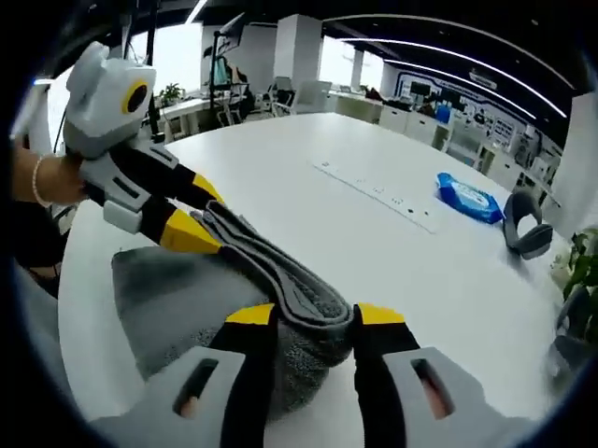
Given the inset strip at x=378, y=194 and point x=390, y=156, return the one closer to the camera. the inset strip at x=378, y=194
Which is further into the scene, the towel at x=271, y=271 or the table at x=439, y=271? the table
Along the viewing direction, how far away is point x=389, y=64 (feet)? 15.7 feet
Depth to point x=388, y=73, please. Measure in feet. 16.2 feet
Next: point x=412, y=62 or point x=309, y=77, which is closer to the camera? point x=309, y=77
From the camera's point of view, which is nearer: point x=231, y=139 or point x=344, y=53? point x=231, y=139
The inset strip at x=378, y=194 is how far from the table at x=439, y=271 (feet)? 0.6 feet
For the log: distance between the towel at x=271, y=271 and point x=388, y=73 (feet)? 24.0 feet
